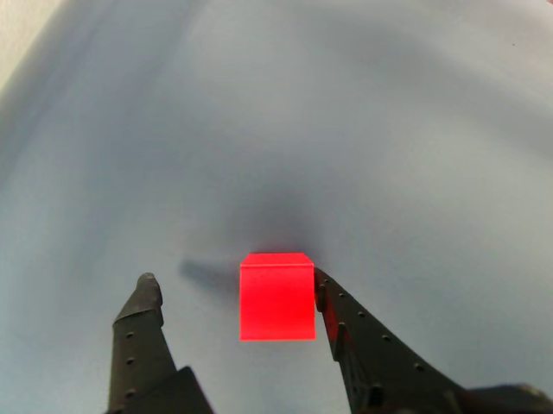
**Locate the cube with one point.**
column 276, row 297

**How far is the spot at column 25, row 320 from me, looking through this camera?**
about 125 mm

